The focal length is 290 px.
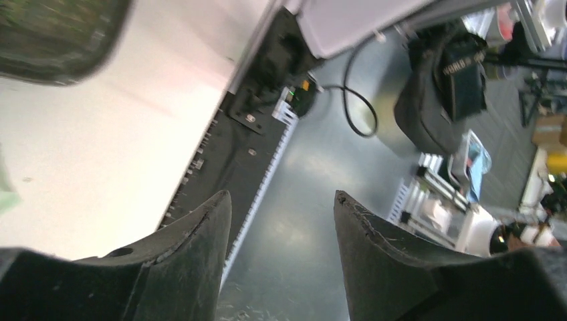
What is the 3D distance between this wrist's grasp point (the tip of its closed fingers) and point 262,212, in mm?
345

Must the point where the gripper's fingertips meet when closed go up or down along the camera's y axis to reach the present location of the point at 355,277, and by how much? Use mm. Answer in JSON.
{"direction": "down", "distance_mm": 24}

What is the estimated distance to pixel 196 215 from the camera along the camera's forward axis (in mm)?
107

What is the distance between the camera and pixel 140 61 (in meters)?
0.366

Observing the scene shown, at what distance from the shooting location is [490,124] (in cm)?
270.8

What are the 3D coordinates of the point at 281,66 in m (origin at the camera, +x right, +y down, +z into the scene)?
(-0.004, -0.122, 0.368)

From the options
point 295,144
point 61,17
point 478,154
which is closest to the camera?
point 61,17

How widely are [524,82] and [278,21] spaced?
146.75 inches

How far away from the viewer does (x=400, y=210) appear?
0.693 m

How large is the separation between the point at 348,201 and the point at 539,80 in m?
4.264

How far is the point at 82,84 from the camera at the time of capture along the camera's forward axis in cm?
33.6

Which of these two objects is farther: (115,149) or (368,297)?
(115,149)

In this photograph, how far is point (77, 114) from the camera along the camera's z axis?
1.105ft

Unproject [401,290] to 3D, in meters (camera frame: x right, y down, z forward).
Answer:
(0.026, 0.028, 0.063)

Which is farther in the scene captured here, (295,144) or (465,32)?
(465,32)

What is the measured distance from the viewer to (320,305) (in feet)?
1.910

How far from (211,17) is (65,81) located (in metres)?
0.213

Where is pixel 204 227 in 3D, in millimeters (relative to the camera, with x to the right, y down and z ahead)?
(-28, 22, 99)

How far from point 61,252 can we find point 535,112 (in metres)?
4.386

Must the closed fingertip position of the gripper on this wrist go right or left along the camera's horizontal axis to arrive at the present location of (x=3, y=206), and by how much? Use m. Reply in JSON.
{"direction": "left", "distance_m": 0.229}

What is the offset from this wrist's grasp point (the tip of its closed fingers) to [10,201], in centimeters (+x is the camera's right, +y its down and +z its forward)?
(-22.7, 1.5, 8.8)

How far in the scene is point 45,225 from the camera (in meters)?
0.331

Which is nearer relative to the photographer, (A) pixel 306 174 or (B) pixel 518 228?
(A) pixel 306 174

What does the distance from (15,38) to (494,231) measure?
1.031m

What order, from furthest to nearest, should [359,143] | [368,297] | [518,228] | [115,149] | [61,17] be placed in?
[518,228] > [359,143] > [115,149] > [61,17] > [368,297]

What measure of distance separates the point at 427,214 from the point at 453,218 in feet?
0.456

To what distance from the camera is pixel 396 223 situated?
0.691m
